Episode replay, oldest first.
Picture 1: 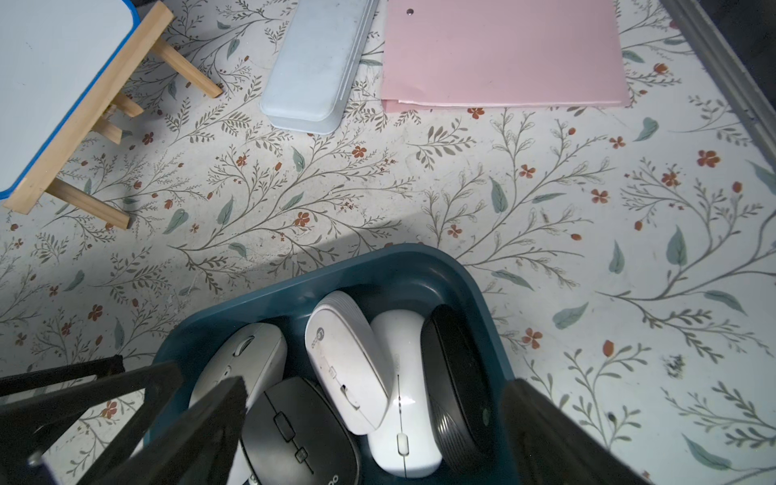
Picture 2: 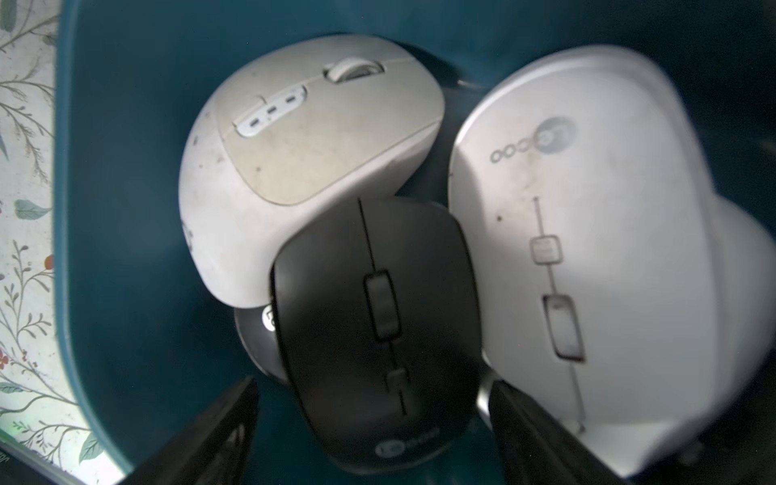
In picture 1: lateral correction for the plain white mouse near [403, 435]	right by 0.7 in
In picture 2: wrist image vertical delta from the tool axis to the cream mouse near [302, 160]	up by 2.8 in
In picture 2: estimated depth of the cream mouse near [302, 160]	3.0 in
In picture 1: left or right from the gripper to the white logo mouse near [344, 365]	left
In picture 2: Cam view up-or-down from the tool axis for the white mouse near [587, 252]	up
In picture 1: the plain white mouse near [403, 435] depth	7.2 in
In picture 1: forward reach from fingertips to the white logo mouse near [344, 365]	2.5 in
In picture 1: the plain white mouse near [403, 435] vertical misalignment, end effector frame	down by 4.2 in
